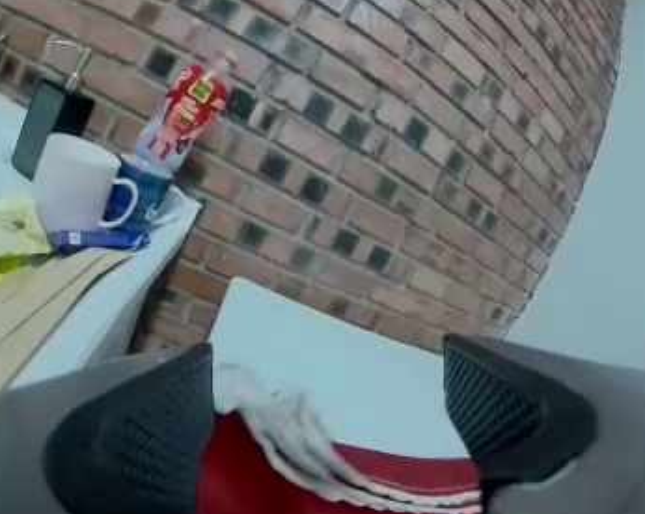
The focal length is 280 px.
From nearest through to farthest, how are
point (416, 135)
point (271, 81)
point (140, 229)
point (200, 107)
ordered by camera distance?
point (200, 107) < point (140, 229) < point (271, 81) < point (416, 135)

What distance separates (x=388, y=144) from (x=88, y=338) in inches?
18.91

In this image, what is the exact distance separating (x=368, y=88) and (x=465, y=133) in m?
0.222

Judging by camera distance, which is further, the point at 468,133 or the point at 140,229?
the point at 468,133

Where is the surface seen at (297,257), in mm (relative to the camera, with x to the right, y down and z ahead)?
(-45, 2, 500)

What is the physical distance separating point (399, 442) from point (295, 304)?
264 millimetres

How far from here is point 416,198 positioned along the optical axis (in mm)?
510

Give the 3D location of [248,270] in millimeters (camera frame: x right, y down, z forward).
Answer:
(-129, 26, 489)

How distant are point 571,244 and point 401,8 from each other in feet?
2.402

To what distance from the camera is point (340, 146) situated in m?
0.442

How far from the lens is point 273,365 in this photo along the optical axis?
32.9 centimetres

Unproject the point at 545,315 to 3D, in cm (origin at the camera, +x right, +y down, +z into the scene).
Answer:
(58.7, 17.6, 64.1)

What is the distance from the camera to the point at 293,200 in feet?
1.507

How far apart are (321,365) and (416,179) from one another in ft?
1.182

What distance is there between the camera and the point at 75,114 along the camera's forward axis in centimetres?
26.5

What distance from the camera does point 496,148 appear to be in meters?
0.512

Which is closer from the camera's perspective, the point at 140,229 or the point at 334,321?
the point at 140,229

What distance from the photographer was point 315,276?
0.521 meters

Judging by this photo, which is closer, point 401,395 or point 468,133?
point 401,395

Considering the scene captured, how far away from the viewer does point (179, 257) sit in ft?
1.481

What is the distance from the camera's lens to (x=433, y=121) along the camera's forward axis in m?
0.461

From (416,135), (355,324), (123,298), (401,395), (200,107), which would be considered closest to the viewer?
(123,298)

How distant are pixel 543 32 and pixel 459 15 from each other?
0.278 meters
